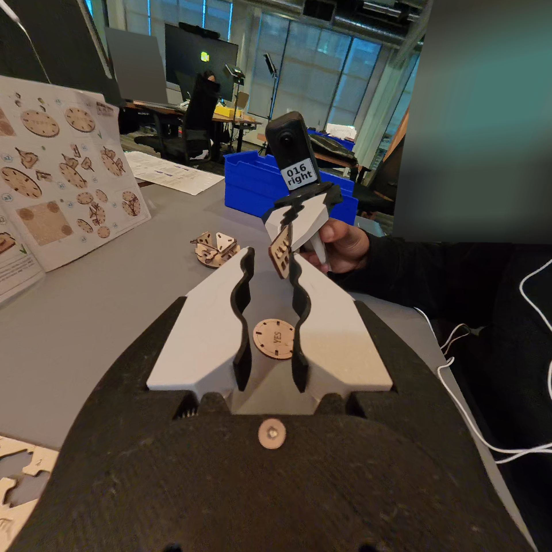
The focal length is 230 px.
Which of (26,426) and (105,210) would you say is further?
(105,210)

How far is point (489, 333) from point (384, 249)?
0.499 ft

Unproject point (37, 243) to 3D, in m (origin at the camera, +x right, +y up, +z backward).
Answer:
(-0.241, 0.033, -0.234)

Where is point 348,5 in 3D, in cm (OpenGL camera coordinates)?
(136.8, 510.7, -436.5)

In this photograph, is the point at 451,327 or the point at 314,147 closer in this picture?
the point at 451,327

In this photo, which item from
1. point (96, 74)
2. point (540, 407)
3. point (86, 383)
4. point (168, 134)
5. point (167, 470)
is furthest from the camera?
point (168, 134)

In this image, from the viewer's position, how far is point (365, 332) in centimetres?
8.0

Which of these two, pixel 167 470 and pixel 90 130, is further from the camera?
pixel 90 130

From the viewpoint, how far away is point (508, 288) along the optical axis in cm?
24.8

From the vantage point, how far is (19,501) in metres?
0.12

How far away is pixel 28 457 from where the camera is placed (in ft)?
0.43

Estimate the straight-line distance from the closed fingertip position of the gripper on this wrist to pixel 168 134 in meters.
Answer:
2.78

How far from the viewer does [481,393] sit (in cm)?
24.2

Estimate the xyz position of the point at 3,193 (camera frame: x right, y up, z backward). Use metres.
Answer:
(-0.247, 0.074, -0.209)

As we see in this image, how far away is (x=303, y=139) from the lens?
0.26 metres

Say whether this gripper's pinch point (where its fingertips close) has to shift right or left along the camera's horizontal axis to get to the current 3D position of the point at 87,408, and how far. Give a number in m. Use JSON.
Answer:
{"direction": "left", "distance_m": 0.048}

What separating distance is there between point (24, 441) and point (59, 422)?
0.052ft

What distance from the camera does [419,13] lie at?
3.77 meters

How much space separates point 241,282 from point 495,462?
0.887ft

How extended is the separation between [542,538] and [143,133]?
146.55 inches

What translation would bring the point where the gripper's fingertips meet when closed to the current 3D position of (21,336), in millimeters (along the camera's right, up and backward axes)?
(-204, -63, -33)

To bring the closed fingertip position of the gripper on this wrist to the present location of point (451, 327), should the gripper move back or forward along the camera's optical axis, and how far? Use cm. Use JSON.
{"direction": "forward", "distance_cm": 20.0}

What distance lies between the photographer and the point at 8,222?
21.1 centimetres

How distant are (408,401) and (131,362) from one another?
7.8 cm

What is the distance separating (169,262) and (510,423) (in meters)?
0.40

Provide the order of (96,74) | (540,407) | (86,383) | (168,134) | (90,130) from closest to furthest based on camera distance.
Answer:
(86,383) → (540,407) → (90,130) → (96,74) → (168,134)

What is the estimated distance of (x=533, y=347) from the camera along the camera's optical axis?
0.21m
